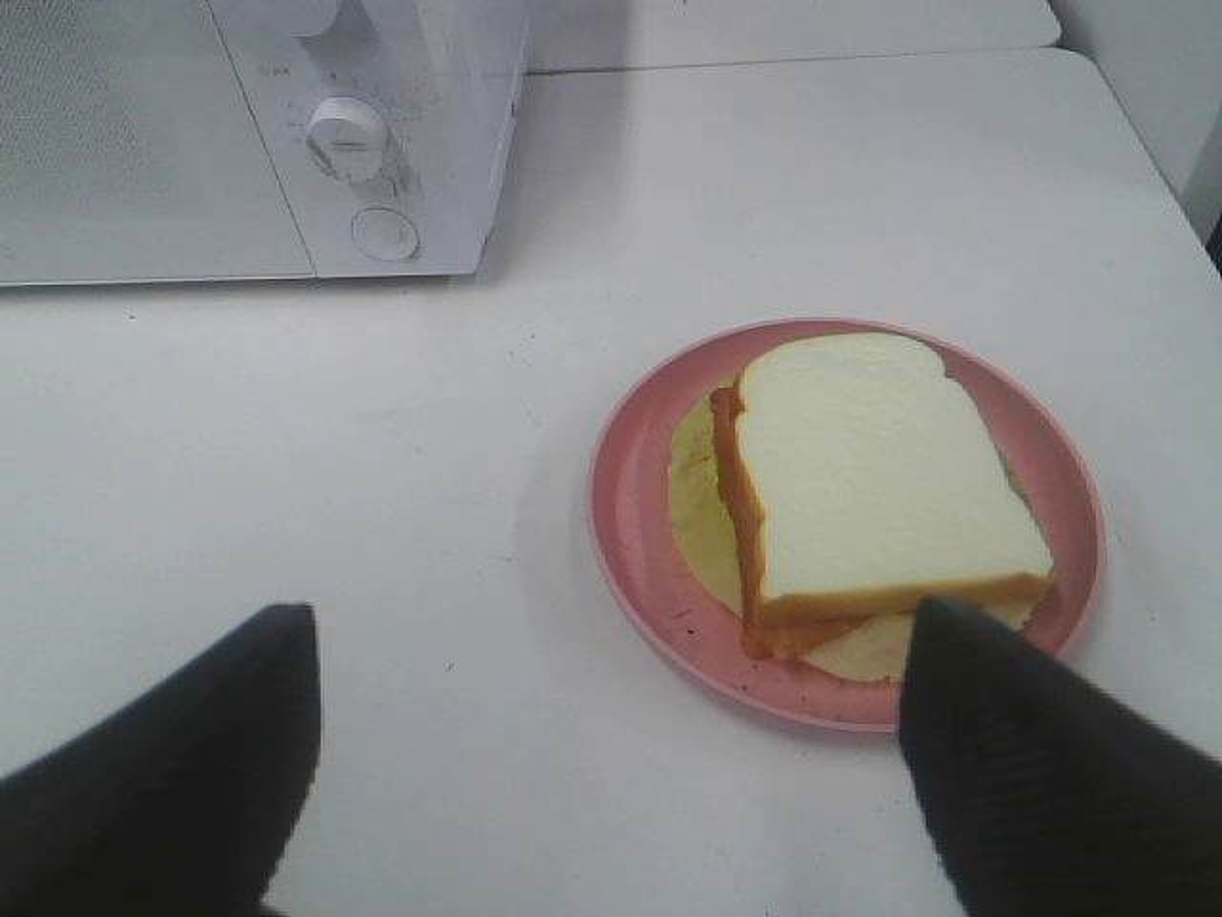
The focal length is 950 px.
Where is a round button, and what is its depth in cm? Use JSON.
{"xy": [384, 234], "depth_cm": 51.0}
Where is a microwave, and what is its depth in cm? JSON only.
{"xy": [188, 138], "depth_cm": 47.4}
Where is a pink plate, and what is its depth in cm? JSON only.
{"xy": [680, 619], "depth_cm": 39.4}
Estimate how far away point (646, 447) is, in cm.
44.4
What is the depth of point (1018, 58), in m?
0.669
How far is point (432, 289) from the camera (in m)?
0.549
